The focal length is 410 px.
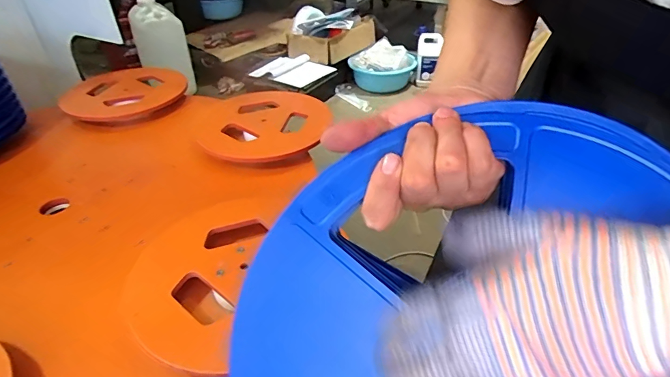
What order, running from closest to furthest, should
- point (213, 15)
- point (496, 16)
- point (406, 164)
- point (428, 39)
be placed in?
point (406, 164) → point (496, 16) → point (428, 39) → point (213, 15)

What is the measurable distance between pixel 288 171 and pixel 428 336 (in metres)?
0.523

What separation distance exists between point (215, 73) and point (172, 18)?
351 mm

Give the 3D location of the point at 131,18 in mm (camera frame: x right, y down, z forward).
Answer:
(-1064, -889, 2122)

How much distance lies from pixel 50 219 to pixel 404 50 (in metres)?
1.856

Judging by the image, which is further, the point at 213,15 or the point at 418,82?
the point at 213,15

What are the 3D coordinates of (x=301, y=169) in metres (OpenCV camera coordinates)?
(-0.061, -0.035, 0.738)

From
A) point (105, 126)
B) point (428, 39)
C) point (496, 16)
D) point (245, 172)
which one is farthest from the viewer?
point (428, 39)

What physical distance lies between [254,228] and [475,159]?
0.416 meters

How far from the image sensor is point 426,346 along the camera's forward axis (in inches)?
9.18

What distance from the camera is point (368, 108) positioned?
2063mm

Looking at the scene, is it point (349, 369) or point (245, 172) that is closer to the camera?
point (349, 369)

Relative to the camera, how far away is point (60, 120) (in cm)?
90.0

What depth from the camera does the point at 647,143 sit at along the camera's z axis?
262mm

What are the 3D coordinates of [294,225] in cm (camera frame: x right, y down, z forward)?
(-2.6, 2.4, 26.4)

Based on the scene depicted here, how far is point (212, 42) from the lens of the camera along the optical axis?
2320mm

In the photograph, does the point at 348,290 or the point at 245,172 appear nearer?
the point at 348,290

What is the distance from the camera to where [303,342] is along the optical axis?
0.258m

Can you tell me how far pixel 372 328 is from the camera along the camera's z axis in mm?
246

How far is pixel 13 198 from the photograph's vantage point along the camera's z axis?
702mm

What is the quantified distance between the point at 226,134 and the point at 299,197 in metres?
0.573

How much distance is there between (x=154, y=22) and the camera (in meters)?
2.032
